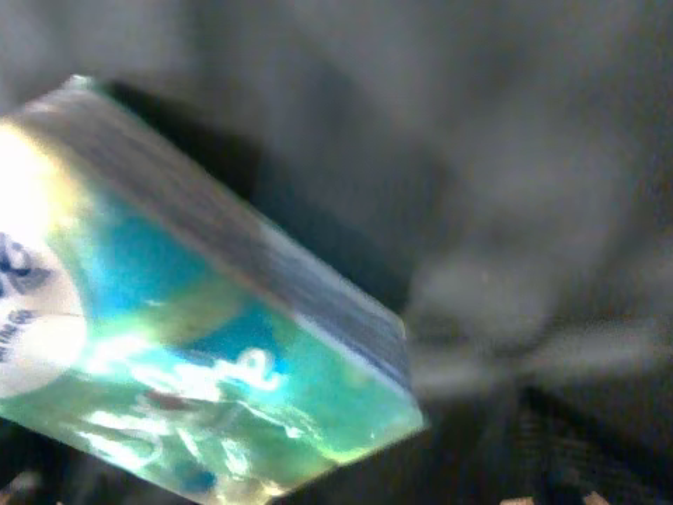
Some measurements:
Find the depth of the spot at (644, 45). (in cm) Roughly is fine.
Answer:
7 centimetres
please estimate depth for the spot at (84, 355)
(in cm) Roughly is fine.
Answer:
6 centimetres
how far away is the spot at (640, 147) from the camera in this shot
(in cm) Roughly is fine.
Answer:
8 centimetres
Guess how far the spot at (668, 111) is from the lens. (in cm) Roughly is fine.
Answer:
8 centimetres
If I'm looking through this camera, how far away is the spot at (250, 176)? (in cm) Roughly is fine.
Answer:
8 centimetres
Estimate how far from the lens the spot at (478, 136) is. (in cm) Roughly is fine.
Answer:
8 centimetres
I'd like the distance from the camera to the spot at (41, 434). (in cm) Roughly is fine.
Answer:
8 centimetres
